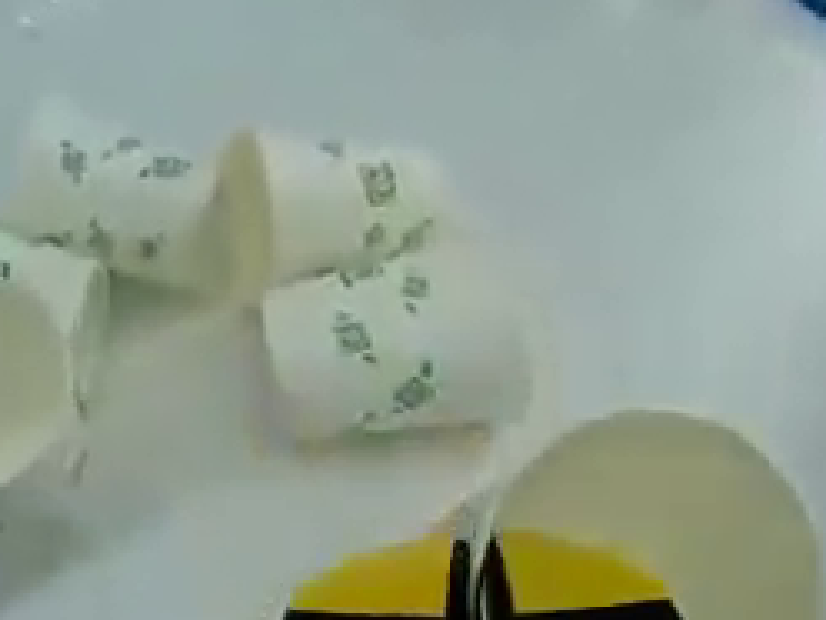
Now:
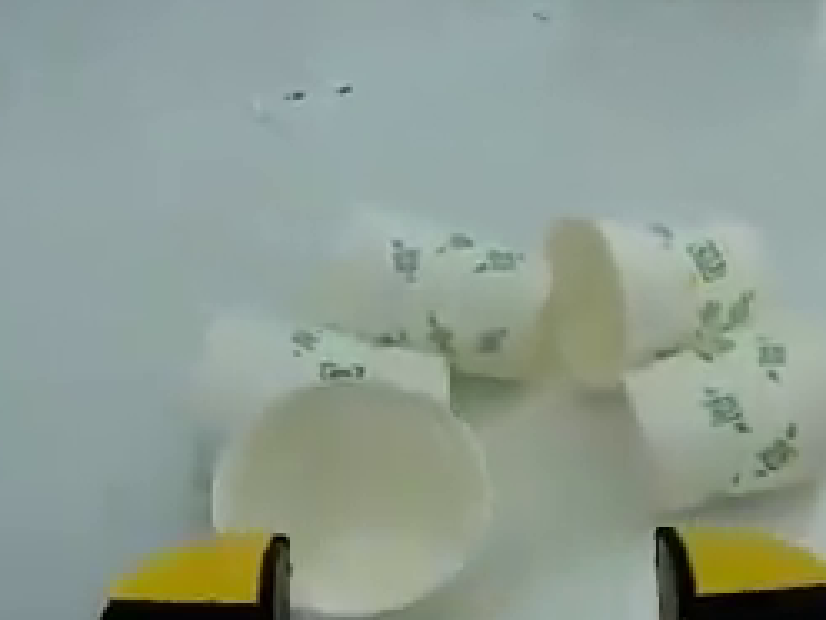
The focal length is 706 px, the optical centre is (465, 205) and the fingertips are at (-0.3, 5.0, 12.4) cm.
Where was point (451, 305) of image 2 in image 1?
[113, 209]
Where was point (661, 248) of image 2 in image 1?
[327, 166]
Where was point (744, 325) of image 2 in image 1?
[412, 253]
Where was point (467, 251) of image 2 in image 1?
[134, 155]
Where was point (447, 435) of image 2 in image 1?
[48, 335]
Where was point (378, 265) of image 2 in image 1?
[47, 164]
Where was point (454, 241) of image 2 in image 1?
[122, 145]
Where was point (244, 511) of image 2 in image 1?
out of view
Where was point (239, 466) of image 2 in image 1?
out of view
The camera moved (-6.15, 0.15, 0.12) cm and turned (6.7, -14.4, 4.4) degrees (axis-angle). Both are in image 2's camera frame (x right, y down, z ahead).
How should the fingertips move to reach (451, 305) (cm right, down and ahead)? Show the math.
In image 1: (113, 209)
Lens distortion: too large to triangulate
Depth by eye ≈ 26.2 cm
Right of the camera = (x − centre x) × depth ÷ focal length = (451 − 465) × 26.2 ÷ 706 = -0.5 cm
Down from the camera = (y − centre y) × depth ÷ focal length = (305 − 205) × 26.2 ÷ 706 = 3.7 cm
From the fingertips = (right, down, depth) − fingertips = (-0.5, 3.7, 26.2) − (-0.3, 5.0, 12.4) = (-0.2, -1.3, 13.8) cm
Is that point where the fingertips would close? no
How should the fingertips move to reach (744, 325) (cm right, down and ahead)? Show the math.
In image 1: (412, 253)
Lens distortion: too large to triangulate
Depth by eye ≈ 27.5 cm
Right of the camera ≈ 11.6 cm
Down from the camera ≈ 5.0 cm
From the fingertips = (right, down, depth) − fingertips = (11.6, 5.0, 27.5) − (-0.3, 5.0, 12.4) = (11.9, 0.0, 15.1) cm
Is that point where the fingertips would close? no
